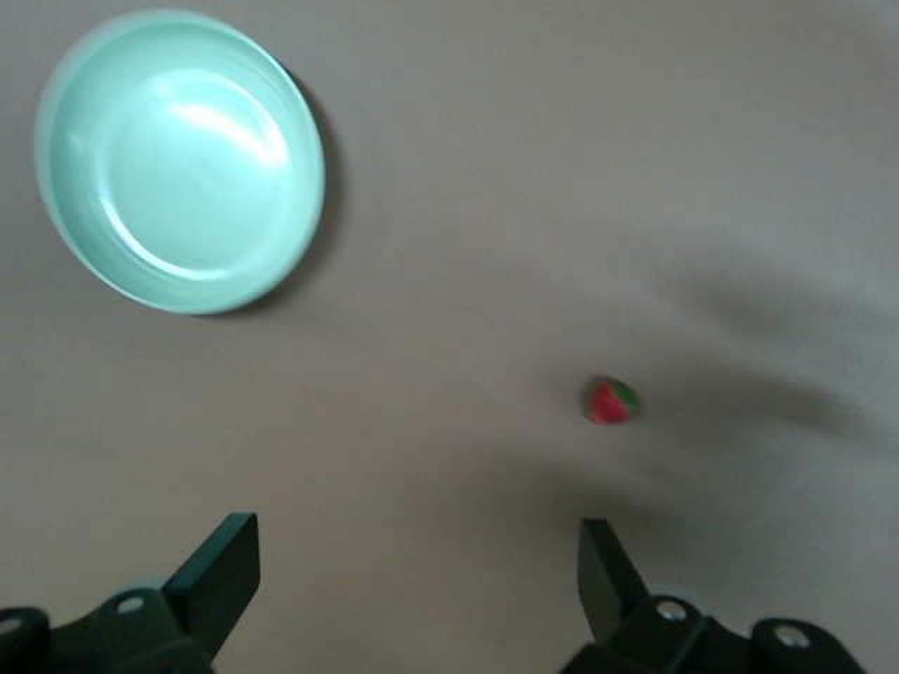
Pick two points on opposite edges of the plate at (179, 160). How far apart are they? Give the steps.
True span: about 19.7 cm
Edges: (82, 259), (277, 64)
Apparent span = sqrt((277 - 82)^2 + (259 - 64)^2) = 276 px
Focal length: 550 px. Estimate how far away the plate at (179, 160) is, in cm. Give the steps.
Depth = focal length * true span / apparent span = 550 * 19.7 / 276 = 39.3 cm
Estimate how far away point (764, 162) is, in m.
0.381
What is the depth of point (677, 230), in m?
0.392
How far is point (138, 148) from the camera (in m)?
0.392
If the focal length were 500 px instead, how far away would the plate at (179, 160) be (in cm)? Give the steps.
Depth = focal length * true span / apparent span = 500 * 19.7 / 276 = 35.7 cm
